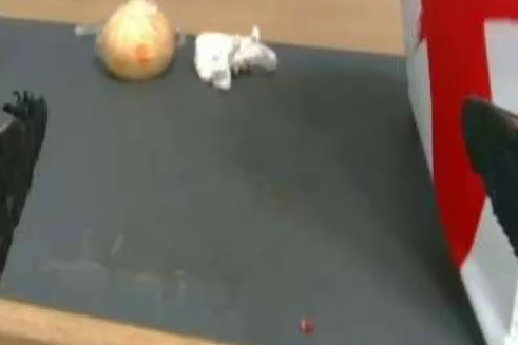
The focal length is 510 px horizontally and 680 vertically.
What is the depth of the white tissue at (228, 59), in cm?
54.2
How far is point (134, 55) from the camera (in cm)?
51.3
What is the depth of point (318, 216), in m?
0.364
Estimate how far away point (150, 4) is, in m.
0.532
